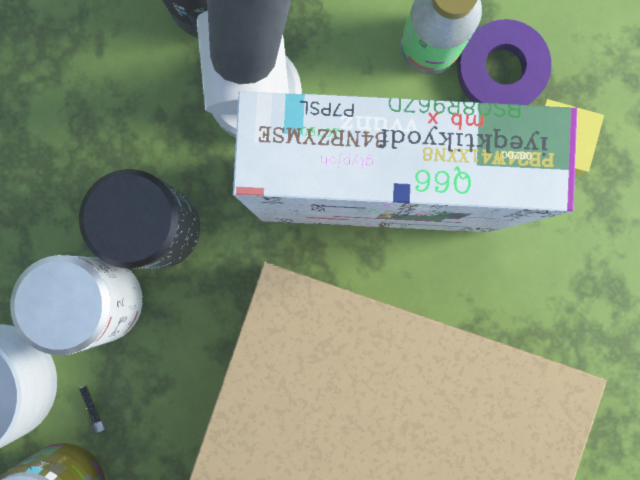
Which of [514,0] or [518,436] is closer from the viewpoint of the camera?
[518,436]

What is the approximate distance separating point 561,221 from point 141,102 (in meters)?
0.34

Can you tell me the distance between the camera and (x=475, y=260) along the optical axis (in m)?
0.74

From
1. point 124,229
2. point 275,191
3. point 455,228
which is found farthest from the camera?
point 455,228

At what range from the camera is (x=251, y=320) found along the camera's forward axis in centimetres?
65.0

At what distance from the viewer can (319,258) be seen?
0.74m

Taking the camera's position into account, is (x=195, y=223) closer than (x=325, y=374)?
No

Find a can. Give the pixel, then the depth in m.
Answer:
[74,303], 0.618 m

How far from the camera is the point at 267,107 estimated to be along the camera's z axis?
1.613 ft

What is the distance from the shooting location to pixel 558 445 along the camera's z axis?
64.7 centimetres

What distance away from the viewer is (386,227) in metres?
0.74

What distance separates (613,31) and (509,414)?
12.58 inches

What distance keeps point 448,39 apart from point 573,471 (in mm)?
308

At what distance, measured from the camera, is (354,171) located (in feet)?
1.61

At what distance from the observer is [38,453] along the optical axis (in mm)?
694

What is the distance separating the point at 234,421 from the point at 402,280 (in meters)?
0.18

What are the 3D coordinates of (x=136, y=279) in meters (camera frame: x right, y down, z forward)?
(-0.143, 0.031, 0.733)

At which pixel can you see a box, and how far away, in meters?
(403, 161), 0.491 meters

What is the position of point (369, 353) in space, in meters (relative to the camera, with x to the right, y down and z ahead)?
(0.034, 0.078, 0.649)
